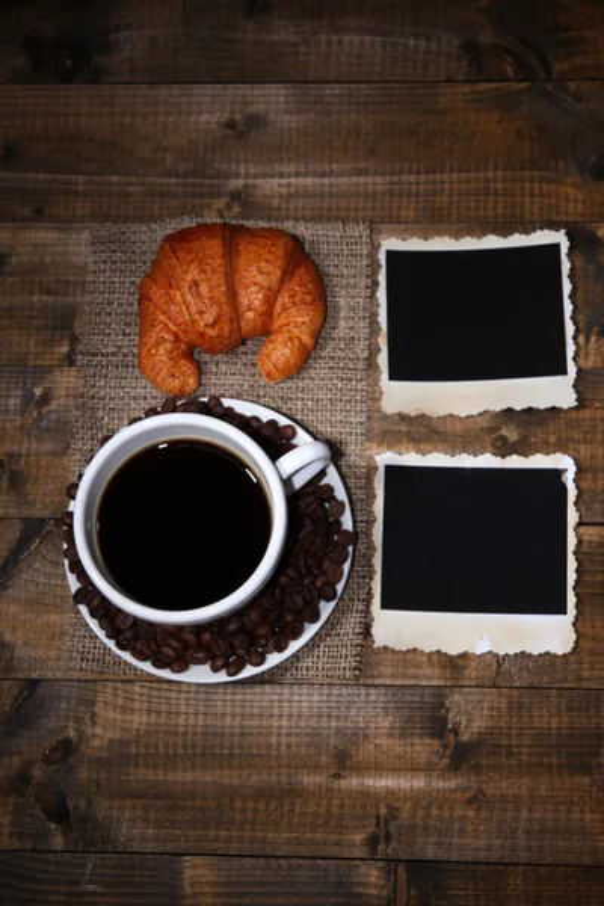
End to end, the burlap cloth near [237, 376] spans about 26cm.
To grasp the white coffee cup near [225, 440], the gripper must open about 9cm.
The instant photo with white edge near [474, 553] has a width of 11cm.
